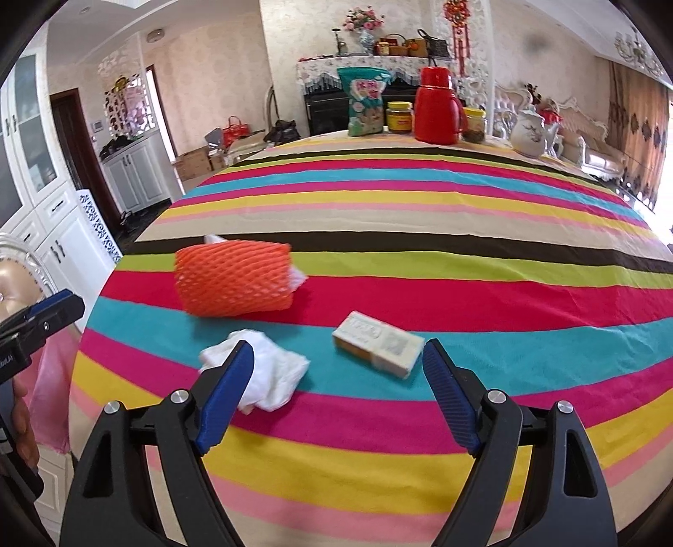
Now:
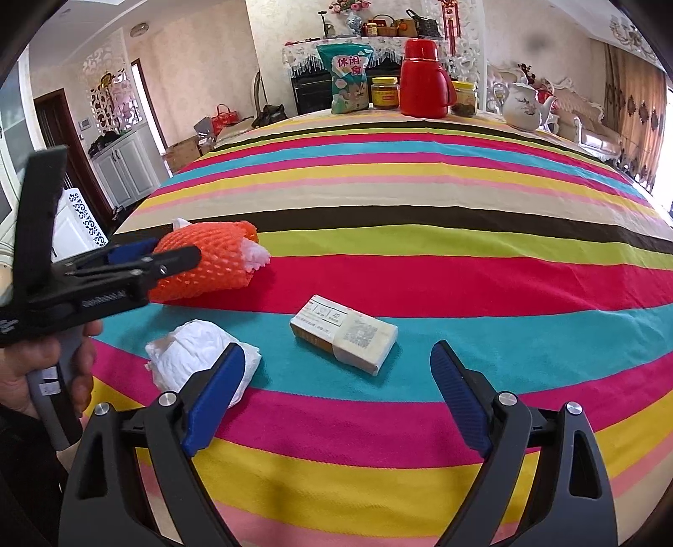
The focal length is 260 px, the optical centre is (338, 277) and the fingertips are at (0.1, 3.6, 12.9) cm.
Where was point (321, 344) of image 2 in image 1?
[360, 353]
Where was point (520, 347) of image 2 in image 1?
[524, 356]
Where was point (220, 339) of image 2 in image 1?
[268, 348]
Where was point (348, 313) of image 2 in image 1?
[383, 327]
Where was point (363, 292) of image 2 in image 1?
[394, 310]
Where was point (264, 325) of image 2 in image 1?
[307, 336]
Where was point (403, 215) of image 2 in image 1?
[422, 241]
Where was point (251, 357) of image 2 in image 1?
[299, 364]
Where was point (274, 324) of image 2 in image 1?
[316, 335]
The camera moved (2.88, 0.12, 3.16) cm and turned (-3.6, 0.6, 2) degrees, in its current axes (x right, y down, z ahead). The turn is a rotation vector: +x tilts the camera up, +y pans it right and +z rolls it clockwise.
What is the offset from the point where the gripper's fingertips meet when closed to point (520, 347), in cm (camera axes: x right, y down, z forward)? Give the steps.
In image 1: (524, 356)
Lens distortion: too large to triangulate
Depth ~ 15.0 cm
Right of the camera ~ 13.3 cm
Down from the camera ~ 5.1 cm
From the fingertips = (right, down, depth) - fingertips = (13.3, 5.1, 15.0) - (0.1, 3.6, 12.9) = (13.2, 1.5, 2.1) cm
Between the fingers? no
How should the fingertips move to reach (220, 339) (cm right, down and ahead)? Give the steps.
In image 1: (268, 348)
Lens distortion: too large to triangulate
Depth ~ 15.5 cm
Right of the camera ~ -7.8 cm
Down from the camera ~ 4.1 cm
From the fingertips = (right, down, depth) - fingertips = (-7.8, 4.1, 15.5) - (0.1, 3.6, 12.9) = (-7.9, 0.5, 2.6) cm
Between the fingers? no
